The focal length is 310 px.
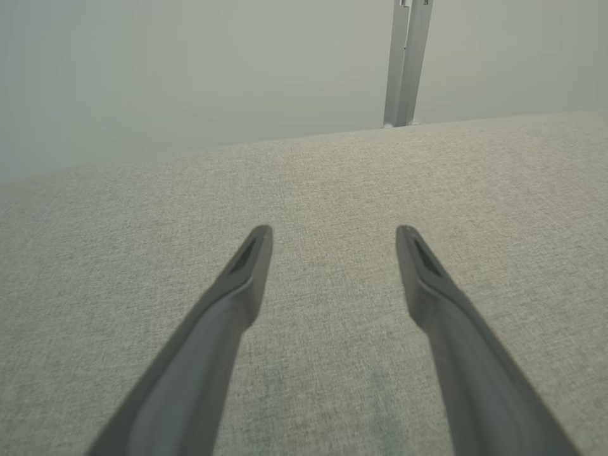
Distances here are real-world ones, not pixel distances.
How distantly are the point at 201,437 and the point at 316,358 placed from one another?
0.099m

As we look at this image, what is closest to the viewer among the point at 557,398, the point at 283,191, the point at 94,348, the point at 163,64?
the point at 557,398

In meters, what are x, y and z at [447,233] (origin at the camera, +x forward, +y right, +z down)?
(0.212, 0.101, 0.004)

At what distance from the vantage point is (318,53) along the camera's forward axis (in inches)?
22.55

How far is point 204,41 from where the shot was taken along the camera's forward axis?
535 mm

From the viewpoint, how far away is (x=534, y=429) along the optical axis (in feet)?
0.158

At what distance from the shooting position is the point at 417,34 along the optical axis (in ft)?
1.894

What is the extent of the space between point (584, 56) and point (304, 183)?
82.4 centimetres

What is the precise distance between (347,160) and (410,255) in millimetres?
229

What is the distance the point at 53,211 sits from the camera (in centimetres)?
27.2

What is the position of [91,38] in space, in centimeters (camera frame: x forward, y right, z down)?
(50.6, -35.0, -31.3)

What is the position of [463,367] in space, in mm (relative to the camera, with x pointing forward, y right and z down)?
(61, 32, 28)

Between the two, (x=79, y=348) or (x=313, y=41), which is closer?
(x=79, y=348)

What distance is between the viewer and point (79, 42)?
1.663 ft

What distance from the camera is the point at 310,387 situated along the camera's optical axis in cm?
14.6

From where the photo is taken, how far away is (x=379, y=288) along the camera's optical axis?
0.598ft

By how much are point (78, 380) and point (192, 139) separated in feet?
1.827

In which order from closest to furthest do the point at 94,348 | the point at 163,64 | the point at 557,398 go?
the point at 557,398 < the point at 94,348 < the point at 163,64

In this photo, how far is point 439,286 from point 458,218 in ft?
0.554

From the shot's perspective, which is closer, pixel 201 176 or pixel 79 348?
pixel 79 348

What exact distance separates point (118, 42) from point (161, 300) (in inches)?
20.96

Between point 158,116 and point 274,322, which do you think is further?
point 158,116

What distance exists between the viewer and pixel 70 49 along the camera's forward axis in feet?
1.675
